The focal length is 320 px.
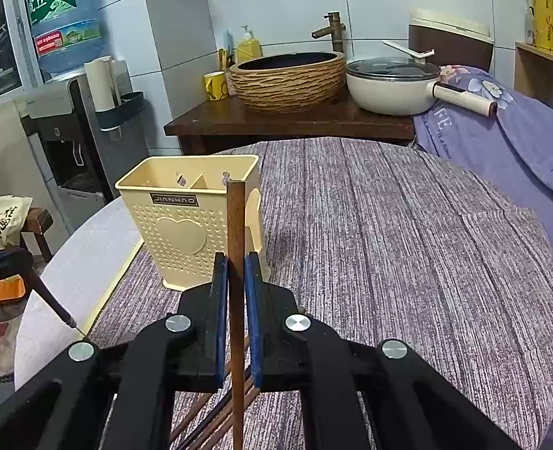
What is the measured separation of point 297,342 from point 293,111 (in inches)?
34.83

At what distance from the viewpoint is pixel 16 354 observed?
0.283m

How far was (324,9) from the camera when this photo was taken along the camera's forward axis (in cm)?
98.8

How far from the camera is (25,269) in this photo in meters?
0.193

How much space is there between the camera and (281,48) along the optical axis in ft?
3.721

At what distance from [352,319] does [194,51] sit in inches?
45.06

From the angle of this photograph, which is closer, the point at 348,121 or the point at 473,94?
the point at 473,94

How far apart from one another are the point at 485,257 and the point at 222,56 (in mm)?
1205

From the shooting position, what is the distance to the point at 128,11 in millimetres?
805

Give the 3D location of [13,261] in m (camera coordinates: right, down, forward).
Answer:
(-0.200, 0.038, 0.181)

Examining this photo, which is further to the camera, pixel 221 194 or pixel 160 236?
pixel 160 236

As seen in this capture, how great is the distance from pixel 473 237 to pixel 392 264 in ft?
0.442

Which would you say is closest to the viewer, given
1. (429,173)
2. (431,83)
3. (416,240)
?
(416,240)

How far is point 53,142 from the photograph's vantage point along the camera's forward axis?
36.53 inches

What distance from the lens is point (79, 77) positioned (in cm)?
76.0

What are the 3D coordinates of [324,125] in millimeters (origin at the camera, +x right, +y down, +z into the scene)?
(133, -261, 808)

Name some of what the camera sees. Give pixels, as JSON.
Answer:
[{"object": "brown wooden chopstick", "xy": [235, 229]}]

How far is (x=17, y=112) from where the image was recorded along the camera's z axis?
32.73 inches
